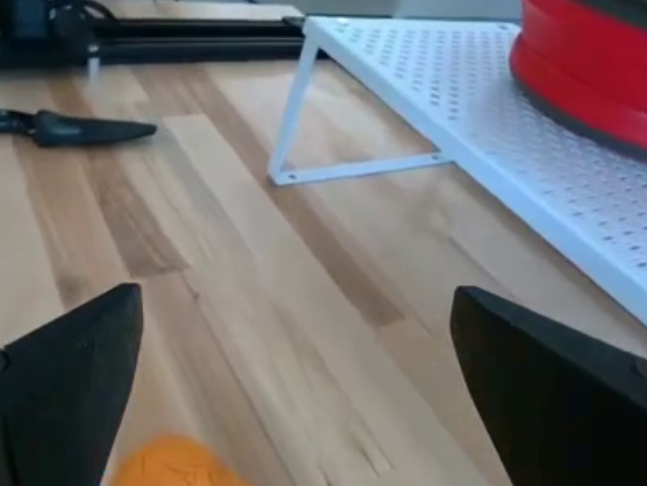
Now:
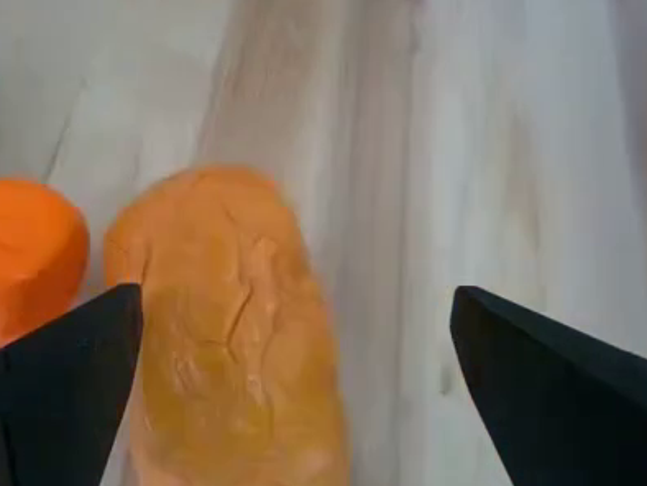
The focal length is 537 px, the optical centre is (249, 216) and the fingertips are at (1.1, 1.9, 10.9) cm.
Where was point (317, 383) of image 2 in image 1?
out of view
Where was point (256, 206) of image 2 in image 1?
[181, 454]
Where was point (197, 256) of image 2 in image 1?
out of view
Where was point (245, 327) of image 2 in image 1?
out of view
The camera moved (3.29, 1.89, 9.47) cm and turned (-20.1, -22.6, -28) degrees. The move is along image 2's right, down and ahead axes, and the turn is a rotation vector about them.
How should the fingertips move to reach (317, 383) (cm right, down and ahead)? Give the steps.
Match in image 1: out of view, so can't triangulate
Depth by eye ≈ 11.5 cm
Right of the camera = (x − centre x) × depth ÷ focal length = (317 − 249) × 11.5 ÷ 537 = 1.5 cm
Down from the camera = (y − centre y) × depth ÷ focal length = (383 − 216) × 11.5 ÷ 537 = 3.6 cm
From the fingertips = (right, down, depth) − fingertips = (1.5, 3.6, 11.5) − (1.1, 1.9, 10.9) = (0.4, 1.7, 0.6) cm
Between the fingers? no
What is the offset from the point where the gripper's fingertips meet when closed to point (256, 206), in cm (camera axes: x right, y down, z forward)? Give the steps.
Match in image 1: (181, 454)
Lens distortion: small
Without the rotation = (181, 454) rotated by (20.1, 22.6, 28) degrees = (334, 252)
Disparity in x = 334 − 256 = 78 px
Pixels from centre = 334 − 249 = 85 px
Depth = (focal length × move right − pixels from centre × move ahead) ÷ disparity = (537 × 3.29 − 85 × 9.47) ÷ 78 = (1766.73 − 804.95) ÷ 78 = 961.78 ÷ 78 = 12.3 cm
Right of the camera = (x − centre x) × depth ÷ focal length = (256 − 249) × 12.3 ÷ 537 = 0.2 cm
Down from the camera = (y − centre y) × depth ÷ focal length = (206 − 216) × 12.3 ÷ 537 = -0.2 cm
From the fingertips = (right, down, depth) − fingertips = (0.2, -0.2, 12.3) − (1.1, 1.9, 10.9) = (-0.9, -2.1, 1.4) cm
Between the fingers? no
